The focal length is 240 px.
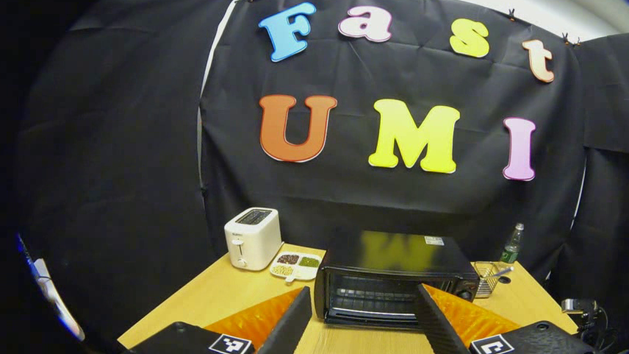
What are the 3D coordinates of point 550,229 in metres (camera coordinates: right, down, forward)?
(1.013, 0.258, 0.605)

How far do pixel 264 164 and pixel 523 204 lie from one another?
1072 millimetres

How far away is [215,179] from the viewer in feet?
3.084

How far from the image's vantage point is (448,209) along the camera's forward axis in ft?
2.519

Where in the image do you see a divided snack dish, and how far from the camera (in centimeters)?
(296, 265), 67.8 centimeters

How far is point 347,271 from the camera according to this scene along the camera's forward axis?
1.289 ft

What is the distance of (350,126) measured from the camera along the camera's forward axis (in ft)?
2.719

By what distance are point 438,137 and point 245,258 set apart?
0.809m

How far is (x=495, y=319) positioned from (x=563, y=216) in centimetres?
111.9

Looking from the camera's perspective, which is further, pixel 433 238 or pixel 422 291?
pixel 433 238

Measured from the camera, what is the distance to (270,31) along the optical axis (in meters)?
0.793

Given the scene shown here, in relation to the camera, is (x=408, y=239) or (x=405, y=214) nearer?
(x=408, y=239)

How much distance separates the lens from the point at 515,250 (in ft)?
1.675

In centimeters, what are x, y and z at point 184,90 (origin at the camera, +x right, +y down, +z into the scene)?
(-53.1, -37.7, 75.3)

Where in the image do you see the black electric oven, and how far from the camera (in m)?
(394, 280), 0.374 m

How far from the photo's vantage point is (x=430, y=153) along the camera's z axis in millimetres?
790

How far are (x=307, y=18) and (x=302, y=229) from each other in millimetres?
987

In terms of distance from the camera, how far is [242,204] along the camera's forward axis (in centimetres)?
94.2

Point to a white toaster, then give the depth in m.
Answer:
[254, 238], 0.617 m

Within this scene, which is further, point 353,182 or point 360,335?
point 353,182
